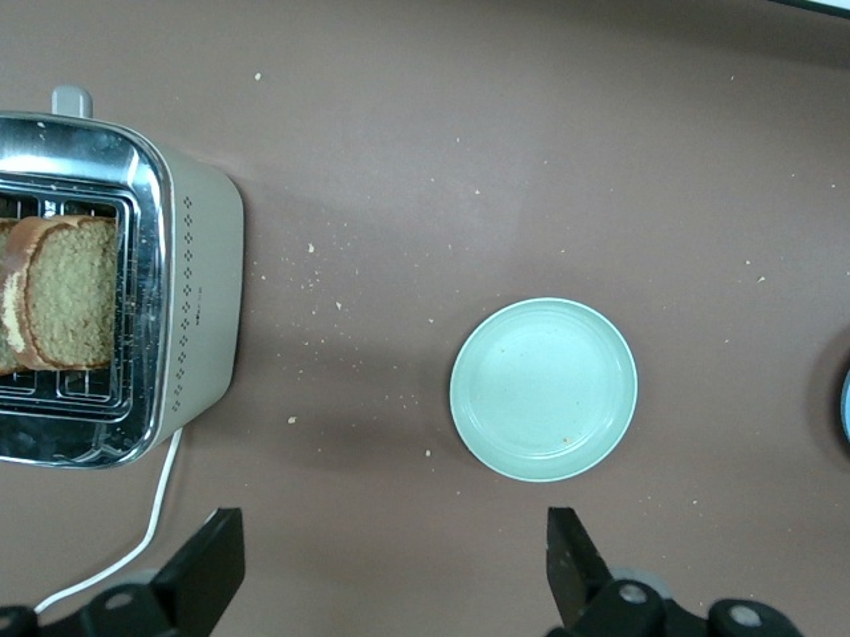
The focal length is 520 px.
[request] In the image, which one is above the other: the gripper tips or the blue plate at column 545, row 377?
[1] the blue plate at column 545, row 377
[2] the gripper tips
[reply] 1
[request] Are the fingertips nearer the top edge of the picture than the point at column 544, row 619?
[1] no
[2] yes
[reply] 2
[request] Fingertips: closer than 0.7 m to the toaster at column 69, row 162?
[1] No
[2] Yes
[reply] 2
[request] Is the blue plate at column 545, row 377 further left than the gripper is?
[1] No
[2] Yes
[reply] 1
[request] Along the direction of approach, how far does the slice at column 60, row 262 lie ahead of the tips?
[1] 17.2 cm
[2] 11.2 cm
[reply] 1
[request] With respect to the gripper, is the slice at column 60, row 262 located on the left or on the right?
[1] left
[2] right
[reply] 1
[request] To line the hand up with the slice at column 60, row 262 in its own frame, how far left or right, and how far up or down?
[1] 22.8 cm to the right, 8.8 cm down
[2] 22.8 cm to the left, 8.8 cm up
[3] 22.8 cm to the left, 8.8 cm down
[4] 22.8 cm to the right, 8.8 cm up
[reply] 2
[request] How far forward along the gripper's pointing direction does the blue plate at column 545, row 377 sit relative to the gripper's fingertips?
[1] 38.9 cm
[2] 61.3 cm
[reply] 1
